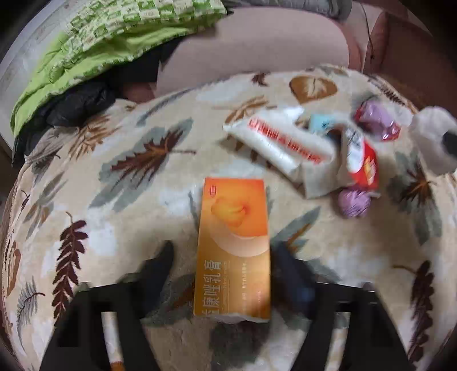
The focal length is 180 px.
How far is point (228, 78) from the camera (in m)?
0.335
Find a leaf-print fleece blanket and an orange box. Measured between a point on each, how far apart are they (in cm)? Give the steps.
Leaf-print fleece blanket: pixel (99, 197), depth ≈ 18.3 cm
Orange box: pixel (232, 276), depth ≈ 9.8 cm
Difference in the image plane ≈ 17.2 cm
Depth difference = 18.3 − 9.8 = 8.5 cm
Distance = √(difference in the image plane² + depth difference²) = √(17.2² + 8.5²) = 19.2 cm
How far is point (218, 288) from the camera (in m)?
0.094
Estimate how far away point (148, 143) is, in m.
0.225
